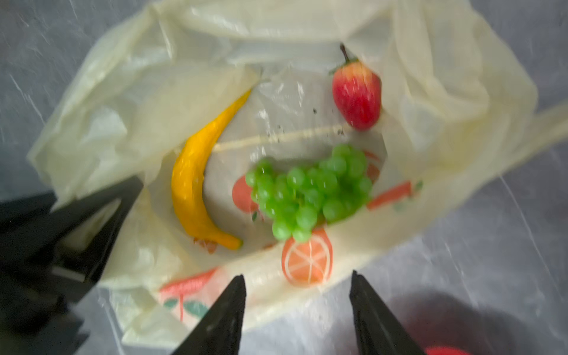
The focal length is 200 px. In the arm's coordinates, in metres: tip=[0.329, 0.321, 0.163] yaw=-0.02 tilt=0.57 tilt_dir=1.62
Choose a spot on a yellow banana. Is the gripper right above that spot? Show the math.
Yellow banana: pixel (198, 224)
Spot straight below the gripper: (297, 245)
Gap right in the picture ≈ -0.114 m
Gap up in the picture ≈ 0.009 m
Picture right, in the arm's axes = (cos(yaw), sin(yaw)) = (cos(-0.02), sin(-0.02)) = (1.000, -0.020)
Picture up, in the arm's axes = (-sin(yaw), cos(yaw)) = (0.020, 1.000)
Move = gap right * picture right + gap up * picture up = -0.114 * (1.000, -0.020) + 0.009 * (0.020, 1.000) = (-0.114, 0.011) m
New position = tip + move = (0.329, 0.321) + (-0.114, 0.011) = (0.215, 0.332) m
Distance to move = sqrt((-0.114)^2 + 0.011^2) = 0.115 m
Lined up (within 0.02 m)? 0.115 >= 0.02, so no
